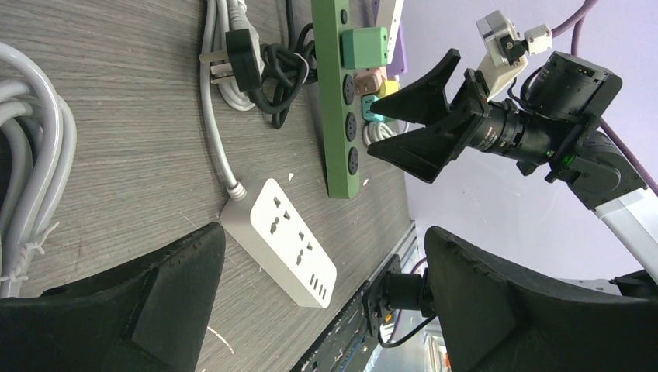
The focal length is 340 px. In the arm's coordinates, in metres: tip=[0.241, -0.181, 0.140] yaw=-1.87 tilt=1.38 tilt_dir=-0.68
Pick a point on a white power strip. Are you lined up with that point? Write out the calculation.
White power strip: pixel (261, 218)
Spot straight below the gripper: (140, 242)
Offset right in the image ≈ 0.079 m
Offset up in the image ≈ 0.025 m
Image right, in the arm's axes = (cos(yaw), sin(yaw)) = (cos(-1.87), sin(-1.87)) = (-0.295, -0.956)
Image up, in the arm's axes = (-sin(yaw), cos(yaw)) = (0.956, -0.295)
Move = offset right × image right + offset up × image up = 0.079 × (-0.295, -0.956) + 0.025 × (0.956, -0.295) = (0.001, -0.083) m
Goal = tip + move = (0.241, -0.181) + (0.001, -0.083) = (0.242, -0.264) m
Distance to move = √(0.001² + (-0.083)²) = 0.083 m
Lined up (within 0.02 m)? 0.083 ≥ 0.02, so no
